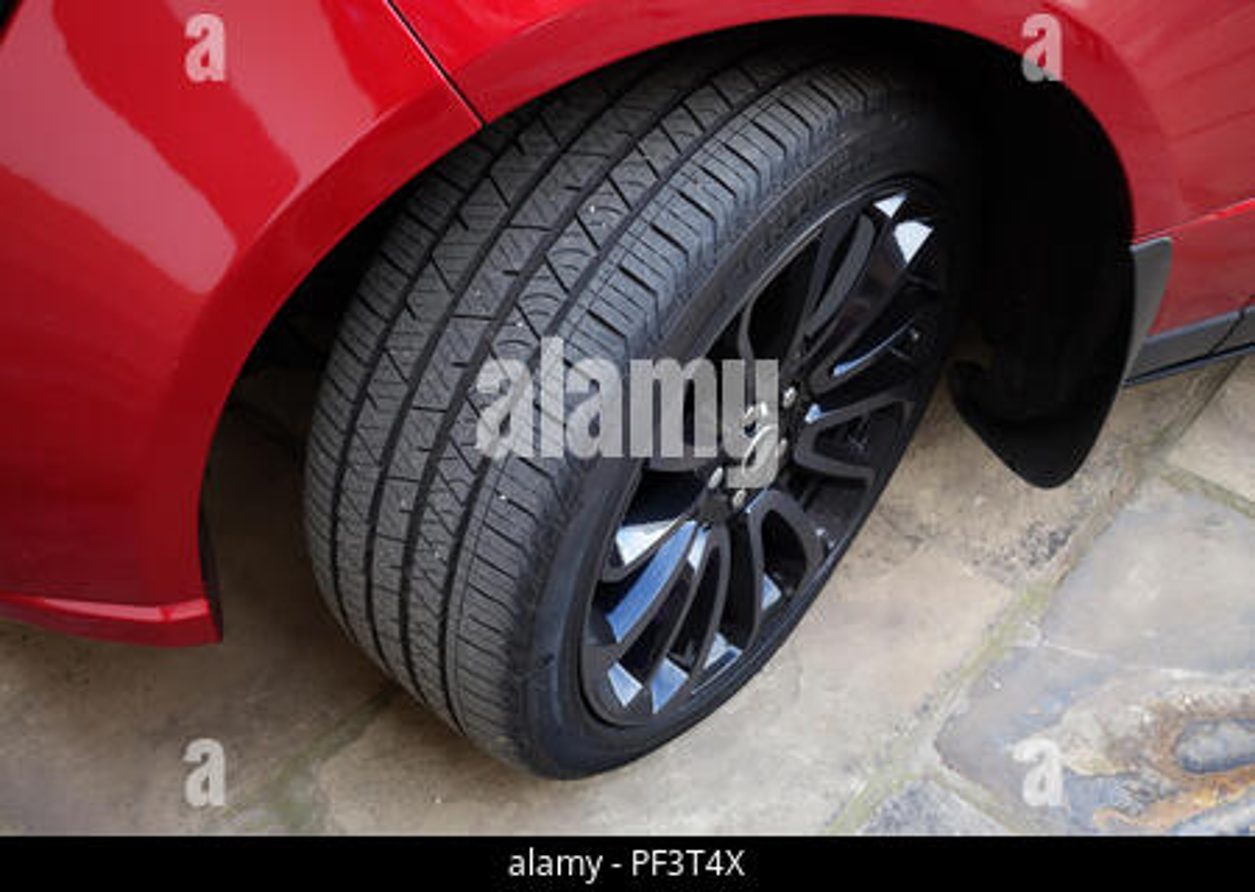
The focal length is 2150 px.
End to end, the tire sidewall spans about 68 centimetres.
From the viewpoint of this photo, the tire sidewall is 192 centimetres away.
